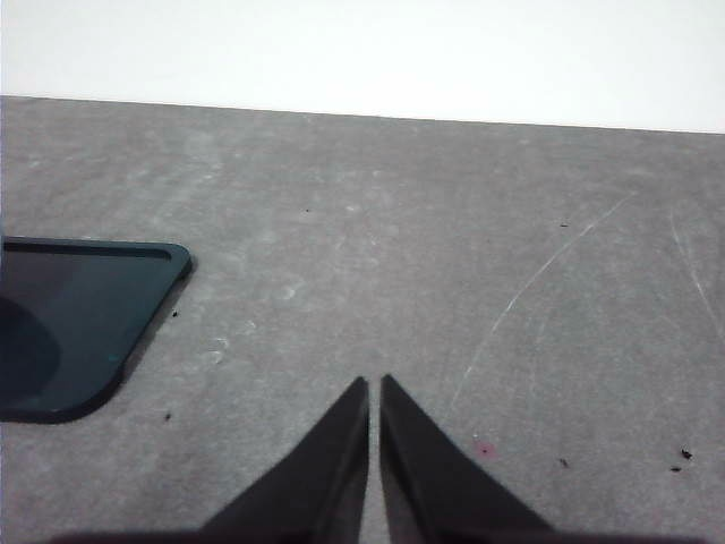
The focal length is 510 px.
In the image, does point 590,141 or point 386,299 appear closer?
point 386,299

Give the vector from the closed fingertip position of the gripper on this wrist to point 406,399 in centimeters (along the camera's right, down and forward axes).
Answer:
(0.6, -0.2, -1.5)

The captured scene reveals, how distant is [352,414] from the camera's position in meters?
0.101

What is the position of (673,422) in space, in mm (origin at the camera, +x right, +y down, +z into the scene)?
(157, 79, 266)

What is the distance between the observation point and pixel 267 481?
0.078m

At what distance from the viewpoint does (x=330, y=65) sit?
656mm

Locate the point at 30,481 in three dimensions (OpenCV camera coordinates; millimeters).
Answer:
(-152, 94, 227)

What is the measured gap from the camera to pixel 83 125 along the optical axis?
61.9 centimetres

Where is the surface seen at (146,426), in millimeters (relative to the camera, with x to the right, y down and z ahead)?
(-111, 77, 254)

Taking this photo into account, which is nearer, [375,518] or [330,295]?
[375,518]

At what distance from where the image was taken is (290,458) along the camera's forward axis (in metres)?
0.085

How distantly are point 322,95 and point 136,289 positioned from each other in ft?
1.396

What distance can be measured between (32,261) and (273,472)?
14.45 inches

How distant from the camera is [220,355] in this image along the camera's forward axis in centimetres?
29.6

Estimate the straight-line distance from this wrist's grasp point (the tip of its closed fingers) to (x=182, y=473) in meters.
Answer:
0.153

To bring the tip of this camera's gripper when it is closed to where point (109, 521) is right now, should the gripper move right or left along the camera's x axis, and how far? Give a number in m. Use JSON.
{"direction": "left", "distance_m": 0.110}

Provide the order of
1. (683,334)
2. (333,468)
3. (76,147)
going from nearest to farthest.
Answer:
(333,468) → (683,334) → (76,147)

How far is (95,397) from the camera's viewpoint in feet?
0.855

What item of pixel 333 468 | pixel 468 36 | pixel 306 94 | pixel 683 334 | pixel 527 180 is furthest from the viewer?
pixel 306 94

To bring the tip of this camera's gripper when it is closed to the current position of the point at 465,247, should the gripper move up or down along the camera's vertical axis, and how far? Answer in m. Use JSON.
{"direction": "up", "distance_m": 0.048}

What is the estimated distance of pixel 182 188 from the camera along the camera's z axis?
1.575 ft

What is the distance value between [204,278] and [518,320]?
21.7 cm

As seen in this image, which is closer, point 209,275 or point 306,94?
point 209,275

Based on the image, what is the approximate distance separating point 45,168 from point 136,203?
5.37 inches

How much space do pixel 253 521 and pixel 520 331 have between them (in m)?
0.278

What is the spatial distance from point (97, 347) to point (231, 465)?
4.58 inches

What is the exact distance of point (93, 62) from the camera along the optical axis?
676 millimetres
